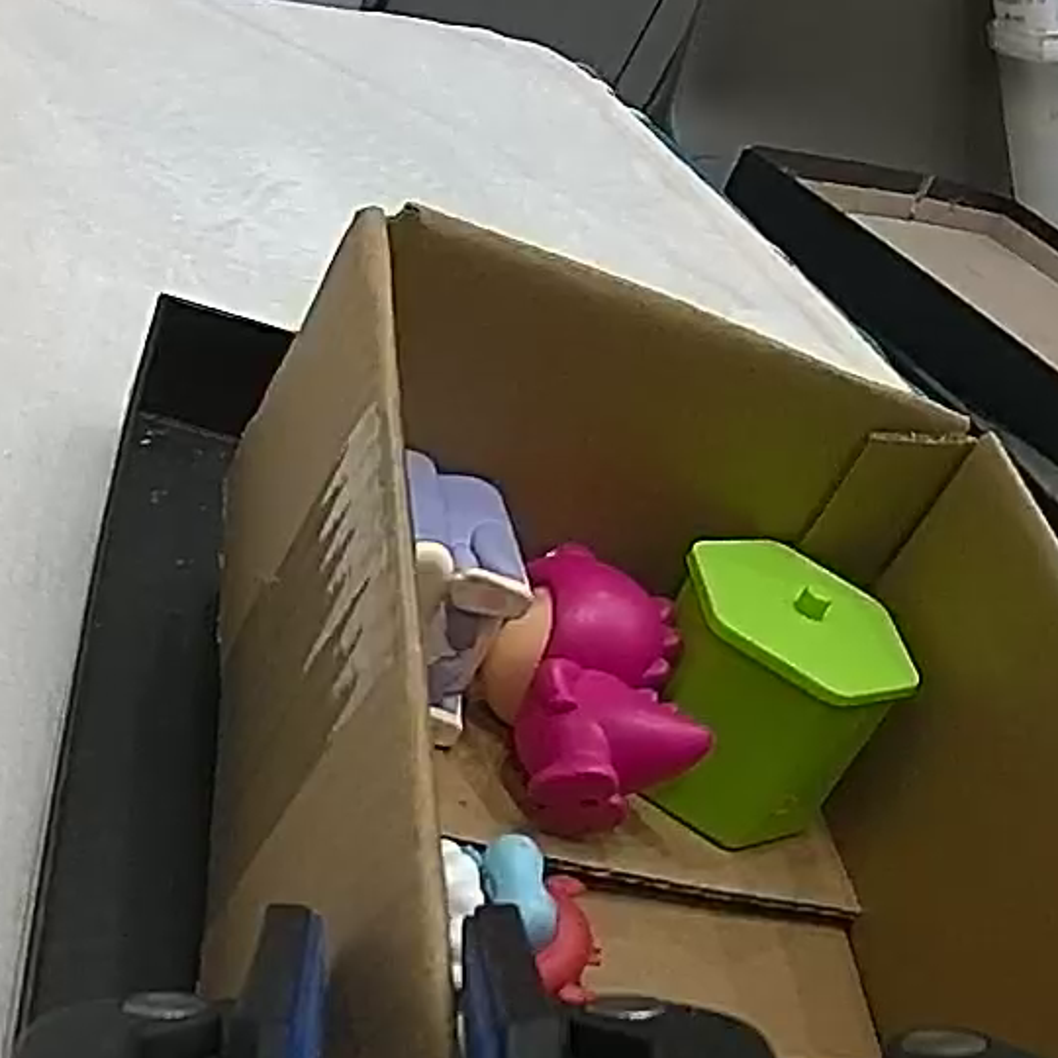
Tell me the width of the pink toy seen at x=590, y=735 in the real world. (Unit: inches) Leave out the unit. 1.2
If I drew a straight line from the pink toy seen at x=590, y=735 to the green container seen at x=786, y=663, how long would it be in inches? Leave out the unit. 1.7
